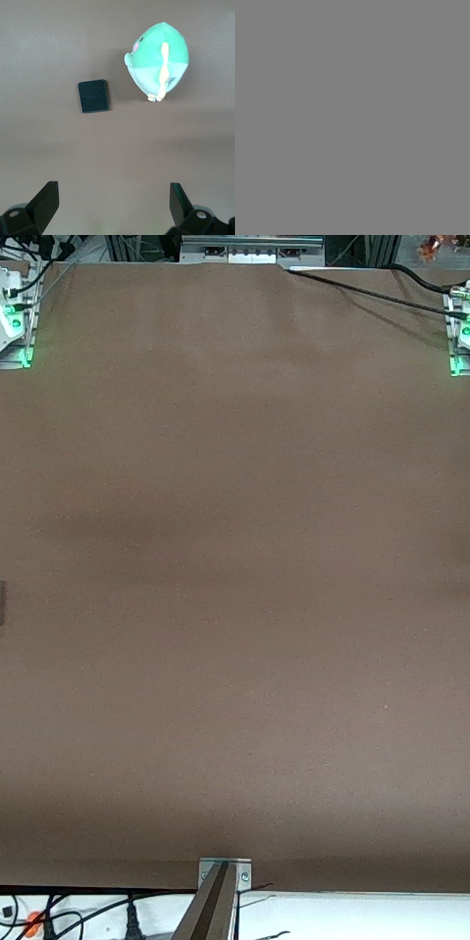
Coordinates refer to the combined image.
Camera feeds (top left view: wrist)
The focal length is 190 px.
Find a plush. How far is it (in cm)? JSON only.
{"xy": [159, 61], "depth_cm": 31.5}
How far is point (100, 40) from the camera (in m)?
0.481
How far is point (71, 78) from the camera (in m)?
0.504
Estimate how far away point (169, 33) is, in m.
0.315
